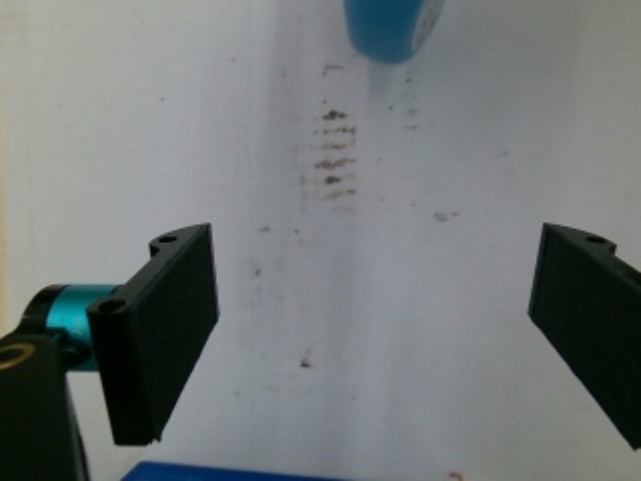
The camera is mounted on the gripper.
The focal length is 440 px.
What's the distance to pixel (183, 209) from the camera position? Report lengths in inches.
12.9 in, roughly.
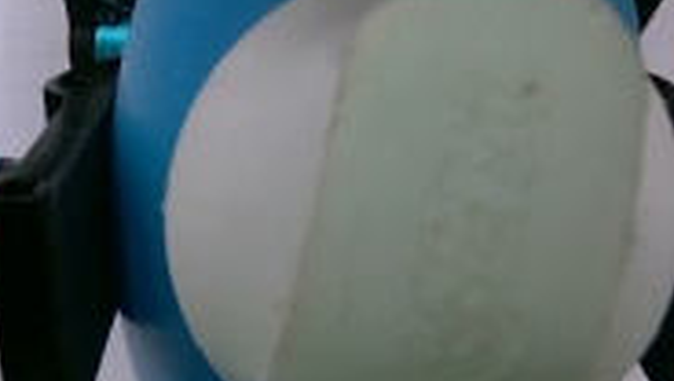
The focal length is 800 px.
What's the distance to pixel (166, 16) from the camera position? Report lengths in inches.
3.1 in, roughly.
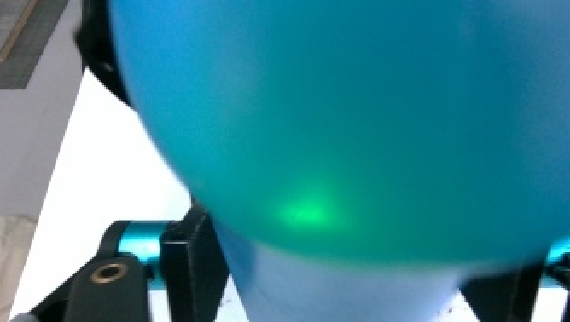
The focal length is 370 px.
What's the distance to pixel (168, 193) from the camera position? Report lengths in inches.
10.0 in, roughly.
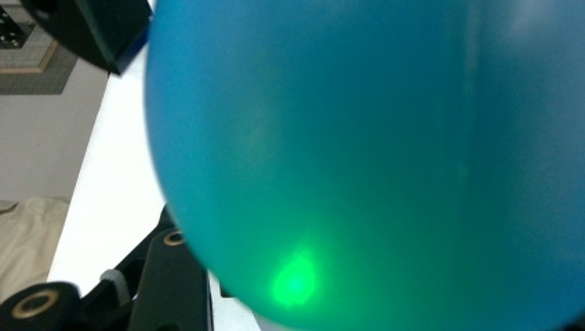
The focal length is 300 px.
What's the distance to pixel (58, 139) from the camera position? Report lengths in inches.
37.2 in, roughly.
